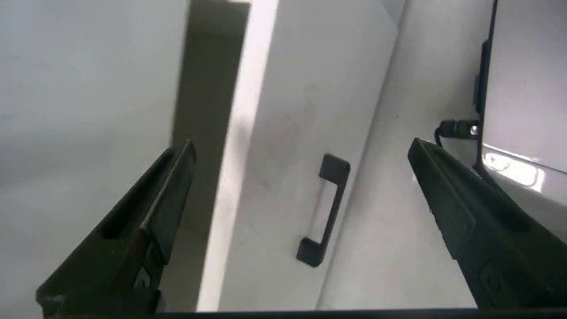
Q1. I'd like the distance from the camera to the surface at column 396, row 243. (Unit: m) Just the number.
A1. 0.65

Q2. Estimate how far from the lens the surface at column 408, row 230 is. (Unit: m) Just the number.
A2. 0.65

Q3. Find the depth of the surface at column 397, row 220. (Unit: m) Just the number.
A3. 0.65

